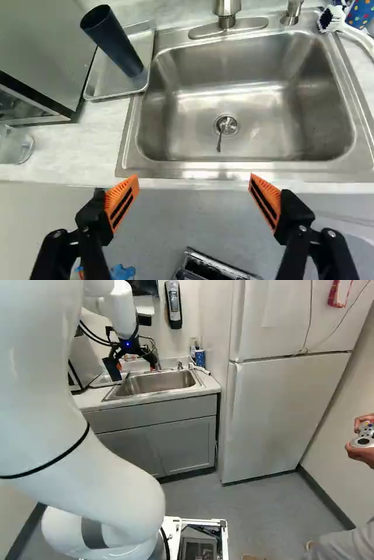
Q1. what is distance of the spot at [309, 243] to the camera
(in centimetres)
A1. Approximately 9.4 cm

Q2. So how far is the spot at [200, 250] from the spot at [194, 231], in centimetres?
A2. Approximately 12.0 cm

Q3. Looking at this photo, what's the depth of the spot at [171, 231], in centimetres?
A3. Approximately 102.7 cm

